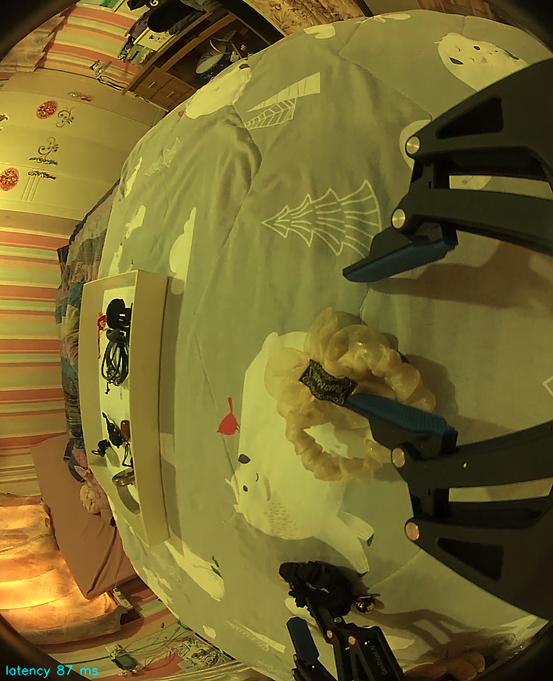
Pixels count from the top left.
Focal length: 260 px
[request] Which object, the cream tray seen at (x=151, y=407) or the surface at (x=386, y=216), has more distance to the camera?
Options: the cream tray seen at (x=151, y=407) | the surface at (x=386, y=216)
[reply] the cream tray seen at (x=151, y=407)
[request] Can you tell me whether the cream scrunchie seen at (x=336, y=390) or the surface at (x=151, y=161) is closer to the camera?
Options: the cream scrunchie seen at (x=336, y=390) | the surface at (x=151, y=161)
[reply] the cream scrunchie seen at (x=336, y=390)
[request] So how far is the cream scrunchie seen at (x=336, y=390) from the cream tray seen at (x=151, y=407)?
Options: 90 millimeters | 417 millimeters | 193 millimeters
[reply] 193 millimeters
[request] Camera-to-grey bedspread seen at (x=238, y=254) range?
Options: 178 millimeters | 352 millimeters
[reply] 178 millimeters
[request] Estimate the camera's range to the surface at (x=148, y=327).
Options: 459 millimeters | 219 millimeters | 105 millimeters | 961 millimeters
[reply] 219 millimeters
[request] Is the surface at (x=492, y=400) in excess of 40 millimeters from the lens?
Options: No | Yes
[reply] Yes
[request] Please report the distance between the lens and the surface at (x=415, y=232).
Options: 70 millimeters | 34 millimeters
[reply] 70 millimeters
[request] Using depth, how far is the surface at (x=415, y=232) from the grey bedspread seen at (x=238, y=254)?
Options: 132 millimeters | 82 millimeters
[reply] 132 millimeters
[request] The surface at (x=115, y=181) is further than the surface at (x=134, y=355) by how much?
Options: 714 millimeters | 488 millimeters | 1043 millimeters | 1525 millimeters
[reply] 1525 millimeters
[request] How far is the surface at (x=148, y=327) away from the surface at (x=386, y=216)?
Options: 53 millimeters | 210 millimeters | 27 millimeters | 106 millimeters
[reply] 210 millimeters
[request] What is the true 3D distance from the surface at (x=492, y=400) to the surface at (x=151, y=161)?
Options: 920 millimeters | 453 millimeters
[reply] 453 millimeters
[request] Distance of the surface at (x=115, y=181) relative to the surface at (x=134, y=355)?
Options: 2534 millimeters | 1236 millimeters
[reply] 2534 millimeters
